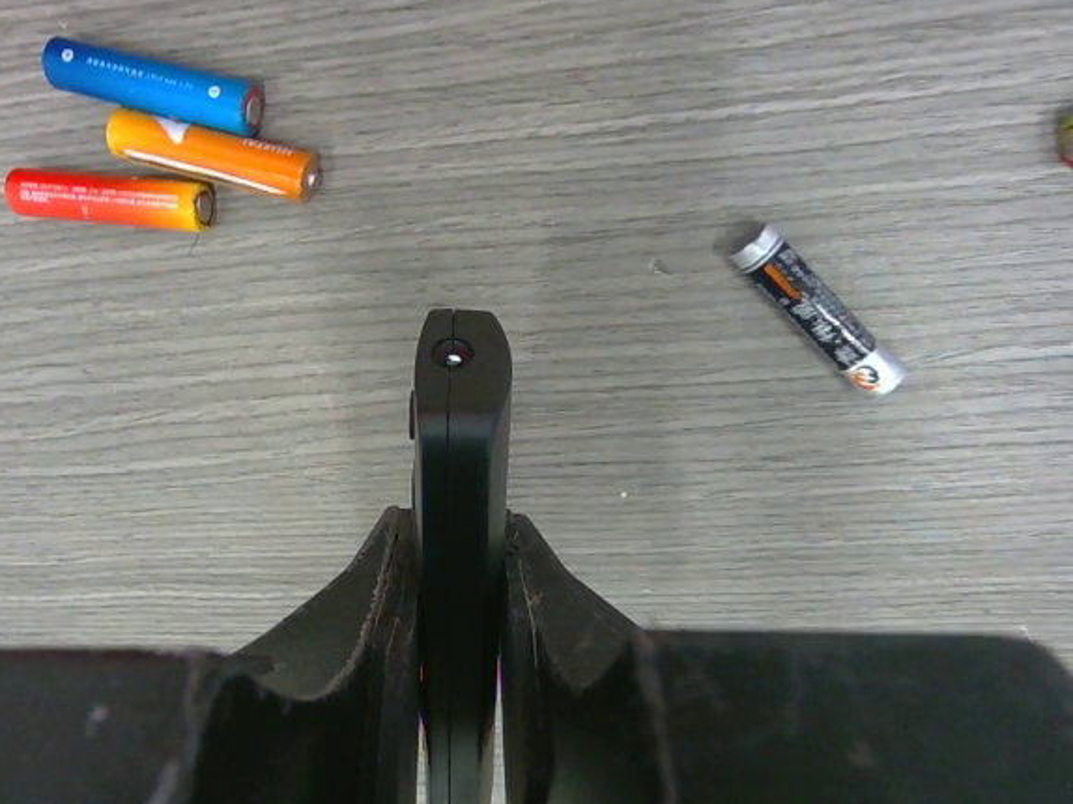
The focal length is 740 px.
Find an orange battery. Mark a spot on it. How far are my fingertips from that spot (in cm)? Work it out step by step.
Where the fingertips would meet: at (460, 531), depth ≈ 14.9 cm
Orange battery: at (257, 165), depth ≈ 14.6 cm
Ahead = object depth - fingertip depth = 14.6 - 14.9 = -0.3 cm
Right of the fingertips ≈ -4.1 cm
Down from the fingertips ≈ -7.3 cm
Distance = √(ahead² + right² + down²) = √((-0.3)² + (-4.1)² + (-7.3)²) = 8.4 cm
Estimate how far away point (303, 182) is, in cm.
14.7
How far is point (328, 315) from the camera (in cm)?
16.4
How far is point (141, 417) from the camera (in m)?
0.18
